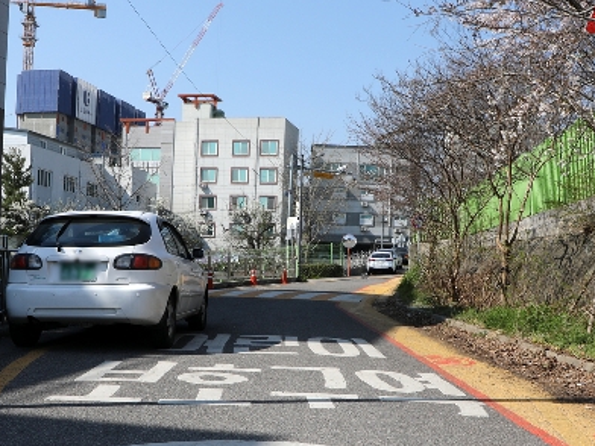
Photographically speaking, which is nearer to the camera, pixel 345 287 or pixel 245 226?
pixel 345 287

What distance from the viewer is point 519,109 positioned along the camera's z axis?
46.8ft

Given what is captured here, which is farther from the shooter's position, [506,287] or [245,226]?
[245,226]

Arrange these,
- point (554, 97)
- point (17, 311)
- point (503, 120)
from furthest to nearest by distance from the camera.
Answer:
1. point (503, 120)
2. point (554, 97)
3. point (17, 311)

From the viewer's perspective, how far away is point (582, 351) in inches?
385

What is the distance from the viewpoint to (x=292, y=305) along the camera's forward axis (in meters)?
20.8

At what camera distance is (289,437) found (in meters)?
5.48

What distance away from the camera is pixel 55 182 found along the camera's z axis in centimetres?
7271

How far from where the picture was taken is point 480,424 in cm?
624

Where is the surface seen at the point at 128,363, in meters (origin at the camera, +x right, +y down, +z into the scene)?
(-1.71, 1.42, 8.94)

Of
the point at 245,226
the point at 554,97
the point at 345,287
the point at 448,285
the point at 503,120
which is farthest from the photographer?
the point at 245,226

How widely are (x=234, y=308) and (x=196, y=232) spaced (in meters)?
48.9

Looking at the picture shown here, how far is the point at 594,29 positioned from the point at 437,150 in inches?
502

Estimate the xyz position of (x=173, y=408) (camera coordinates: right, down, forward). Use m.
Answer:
(-0.89, 1.34, 6.36)

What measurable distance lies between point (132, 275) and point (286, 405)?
11.7ft

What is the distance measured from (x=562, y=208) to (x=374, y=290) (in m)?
17.7

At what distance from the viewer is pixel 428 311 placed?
59.0 ft

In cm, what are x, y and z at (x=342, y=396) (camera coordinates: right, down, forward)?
(36, 140, 717)

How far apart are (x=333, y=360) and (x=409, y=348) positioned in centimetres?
220

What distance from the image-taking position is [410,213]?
118 feet

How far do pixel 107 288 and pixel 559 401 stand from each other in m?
4.81

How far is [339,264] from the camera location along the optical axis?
6333 centimetres

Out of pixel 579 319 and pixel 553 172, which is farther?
pixel 553 172
